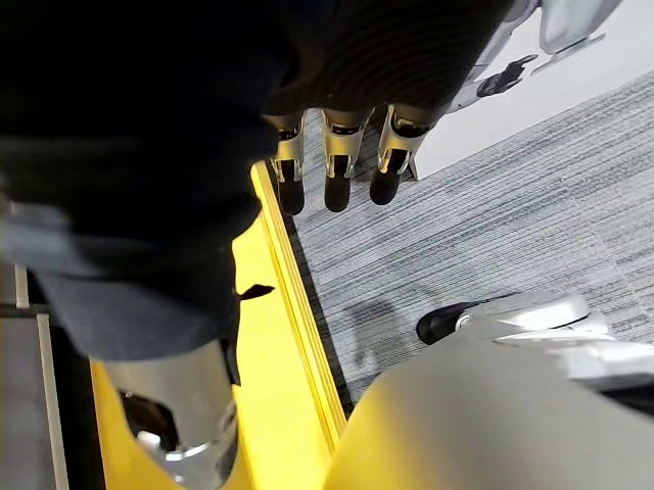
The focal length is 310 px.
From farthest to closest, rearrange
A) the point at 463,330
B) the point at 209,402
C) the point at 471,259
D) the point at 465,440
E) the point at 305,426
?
1. the point at 471,259
2. the point at 305,426
3. the point at 463,330
4. the point at 465,440
5. the point at 209,402

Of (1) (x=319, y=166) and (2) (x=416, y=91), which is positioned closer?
(2) (x=416, y=91)

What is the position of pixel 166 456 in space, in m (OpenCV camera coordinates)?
(-0.034, 0.045, 0.068)

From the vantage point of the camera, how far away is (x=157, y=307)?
0.052 m

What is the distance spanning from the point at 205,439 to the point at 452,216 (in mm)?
570

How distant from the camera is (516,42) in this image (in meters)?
0.307

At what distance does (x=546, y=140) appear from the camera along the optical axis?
514 millimetres

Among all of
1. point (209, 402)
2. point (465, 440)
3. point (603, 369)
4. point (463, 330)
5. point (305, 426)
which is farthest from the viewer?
point (305, 426)

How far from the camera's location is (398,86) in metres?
0.075

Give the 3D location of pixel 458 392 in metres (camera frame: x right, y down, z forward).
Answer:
(0.057, 0.054, 0.122)

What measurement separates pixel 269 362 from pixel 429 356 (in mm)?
306

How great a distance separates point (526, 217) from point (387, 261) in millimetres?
242

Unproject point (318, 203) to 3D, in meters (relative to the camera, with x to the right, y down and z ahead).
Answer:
(0.003, -0.115, 0.657)

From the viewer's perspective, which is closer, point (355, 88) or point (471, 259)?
point (355, 88)

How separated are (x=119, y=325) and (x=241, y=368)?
1.365ft

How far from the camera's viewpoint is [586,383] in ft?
0.408

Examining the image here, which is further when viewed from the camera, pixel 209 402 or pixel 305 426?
pixel 305 426

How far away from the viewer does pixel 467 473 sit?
0.297 feet

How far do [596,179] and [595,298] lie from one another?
19.1 cm

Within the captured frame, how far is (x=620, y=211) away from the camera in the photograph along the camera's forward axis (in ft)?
1.531

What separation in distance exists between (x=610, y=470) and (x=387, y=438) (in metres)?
0.066

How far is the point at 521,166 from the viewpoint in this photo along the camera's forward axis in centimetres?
52.5

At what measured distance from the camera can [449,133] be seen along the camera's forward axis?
439 mm
